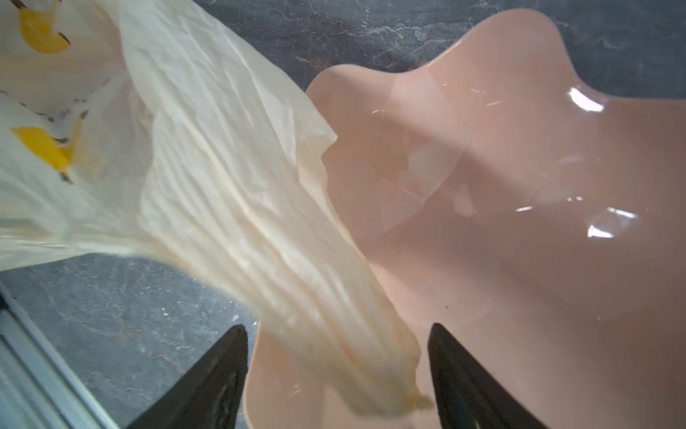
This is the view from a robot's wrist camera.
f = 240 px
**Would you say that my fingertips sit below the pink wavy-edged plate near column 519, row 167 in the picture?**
Yes.

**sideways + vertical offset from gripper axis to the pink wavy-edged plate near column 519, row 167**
112 millimeters right and 41 millimeters up.

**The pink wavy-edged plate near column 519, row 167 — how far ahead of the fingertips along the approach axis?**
Approx. 76 millimeters.

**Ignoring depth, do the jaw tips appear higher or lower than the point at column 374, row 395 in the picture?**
Higher.

